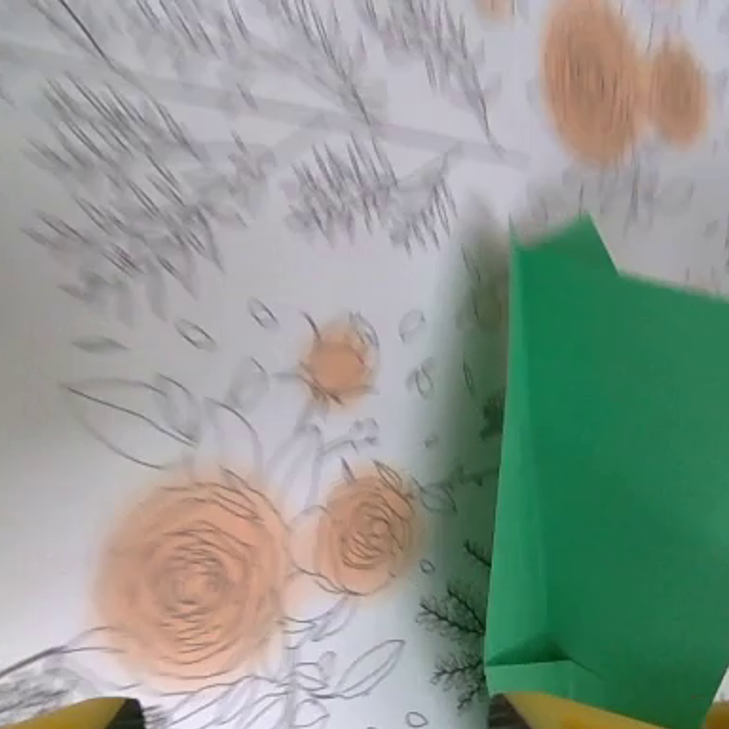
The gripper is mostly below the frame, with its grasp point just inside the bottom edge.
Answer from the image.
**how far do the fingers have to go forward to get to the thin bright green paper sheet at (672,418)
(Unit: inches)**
3.0 inches

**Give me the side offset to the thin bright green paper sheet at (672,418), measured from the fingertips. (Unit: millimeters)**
78 millimeters right

